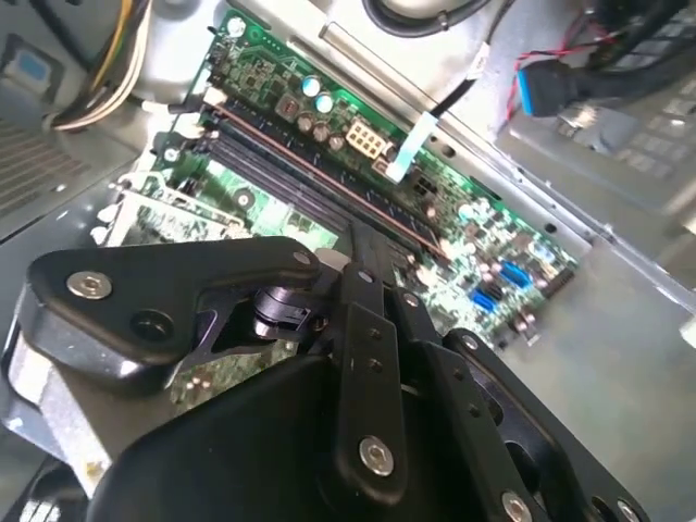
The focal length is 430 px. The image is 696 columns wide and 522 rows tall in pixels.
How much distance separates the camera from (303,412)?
0.242ft

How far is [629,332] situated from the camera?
22.4 centimetres

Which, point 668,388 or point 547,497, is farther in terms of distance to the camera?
point 668,388

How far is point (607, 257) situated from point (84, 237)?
0.29 metres

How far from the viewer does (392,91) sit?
22.6 centimetres

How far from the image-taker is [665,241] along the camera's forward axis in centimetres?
12.0

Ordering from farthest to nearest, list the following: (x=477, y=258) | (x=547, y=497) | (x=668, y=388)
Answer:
(x=477, y=258)
(x=668, y=388)
(x=547, y=497)

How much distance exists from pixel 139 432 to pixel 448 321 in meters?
0.24

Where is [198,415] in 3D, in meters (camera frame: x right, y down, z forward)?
(-0.022, 0.023, 0.064)

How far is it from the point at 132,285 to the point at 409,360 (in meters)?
0.06

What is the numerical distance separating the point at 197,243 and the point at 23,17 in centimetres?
19.8

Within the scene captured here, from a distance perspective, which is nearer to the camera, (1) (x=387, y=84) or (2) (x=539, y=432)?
(2) (x=539, y=432)

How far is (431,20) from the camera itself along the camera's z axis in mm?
207

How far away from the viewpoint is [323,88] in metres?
0.21

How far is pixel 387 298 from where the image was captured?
12.7cm

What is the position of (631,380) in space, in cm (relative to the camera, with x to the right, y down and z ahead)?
(14.0, 5.9, 21.0)

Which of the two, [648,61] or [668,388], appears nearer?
[648,61]

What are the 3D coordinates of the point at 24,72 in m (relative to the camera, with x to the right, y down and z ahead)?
(-0.162, -0.095, 0.214)

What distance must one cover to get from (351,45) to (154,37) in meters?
0.10

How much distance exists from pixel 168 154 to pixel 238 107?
5.0 cm

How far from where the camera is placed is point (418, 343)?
3.98 inches

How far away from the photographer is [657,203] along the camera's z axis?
0.13 m

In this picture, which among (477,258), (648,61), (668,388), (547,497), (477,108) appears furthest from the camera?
(477,258)
